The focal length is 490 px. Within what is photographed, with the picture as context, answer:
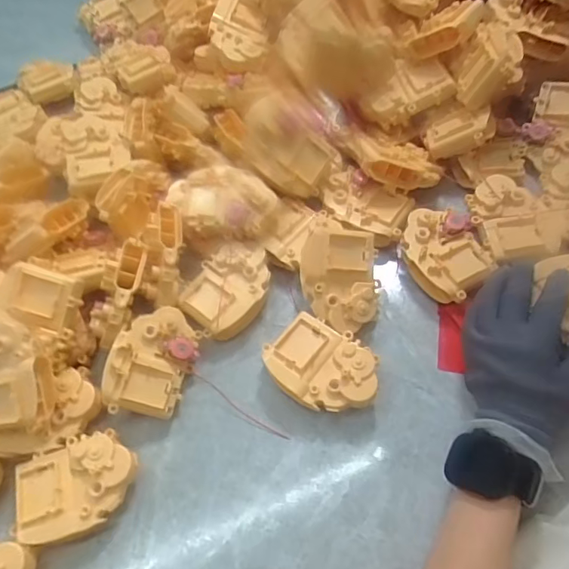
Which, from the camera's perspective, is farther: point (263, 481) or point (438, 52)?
point (438, 52)

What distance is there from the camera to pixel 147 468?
0.426 meters

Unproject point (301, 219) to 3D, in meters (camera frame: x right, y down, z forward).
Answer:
(0.018, -0.068, 0.510)

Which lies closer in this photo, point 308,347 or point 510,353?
point 510,353

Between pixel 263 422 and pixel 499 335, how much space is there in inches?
8.37

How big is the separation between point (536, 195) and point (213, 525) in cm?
43.7

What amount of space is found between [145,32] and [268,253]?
0.411 metres

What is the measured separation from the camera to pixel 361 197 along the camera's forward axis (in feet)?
1.705

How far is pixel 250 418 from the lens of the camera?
0.440 metres

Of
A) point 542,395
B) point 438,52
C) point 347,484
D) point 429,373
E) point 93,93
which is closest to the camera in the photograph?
point 542,395

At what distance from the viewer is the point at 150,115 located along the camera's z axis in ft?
1.818

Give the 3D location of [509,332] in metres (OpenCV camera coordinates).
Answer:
(0.177, 0.038, 0.384)

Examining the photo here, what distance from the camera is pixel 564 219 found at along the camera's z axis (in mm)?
478

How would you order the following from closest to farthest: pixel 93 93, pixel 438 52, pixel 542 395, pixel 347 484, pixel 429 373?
pixel 542 395 → pixel 347 484 → pixel 429 373 → pixel 438 52 → pixel 93 93

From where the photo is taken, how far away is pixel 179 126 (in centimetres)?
54.2

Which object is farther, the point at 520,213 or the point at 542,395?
the point at 520,213

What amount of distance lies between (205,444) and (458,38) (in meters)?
0.472

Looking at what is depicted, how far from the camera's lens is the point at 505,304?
0.398 metres

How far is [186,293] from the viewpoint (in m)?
0.481

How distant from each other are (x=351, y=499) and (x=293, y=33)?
48.4 centimetres

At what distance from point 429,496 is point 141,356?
27.0 cm

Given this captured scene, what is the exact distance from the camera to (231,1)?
1.945 ft

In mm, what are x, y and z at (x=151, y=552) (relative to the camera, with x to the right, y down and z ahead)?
(-107, 215, 392)
